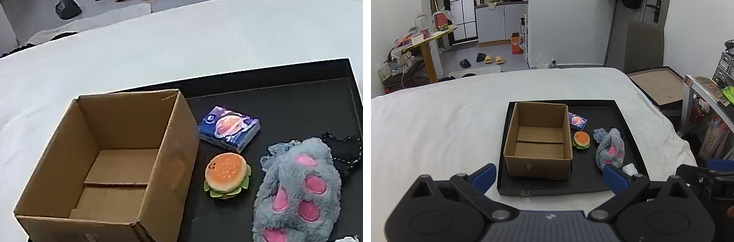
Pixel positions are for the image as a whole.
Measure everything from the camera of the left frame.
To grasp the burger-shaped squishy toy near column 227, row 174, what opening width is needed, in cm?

approximately 5.2 cm

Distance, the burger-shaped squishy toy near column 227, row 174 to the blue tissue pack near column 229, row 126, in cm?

approximately 8.8 cm

